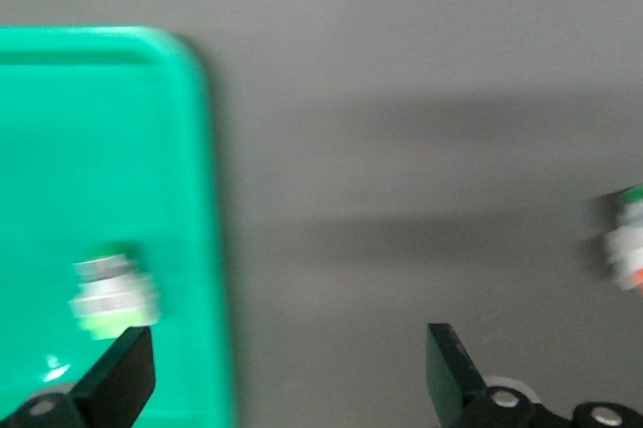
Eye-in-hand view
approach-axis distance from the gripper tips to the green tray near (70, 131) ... 16 centimetres
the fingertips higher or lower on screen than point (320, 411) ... higher
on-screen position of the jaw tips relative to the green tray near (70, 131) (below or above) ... below
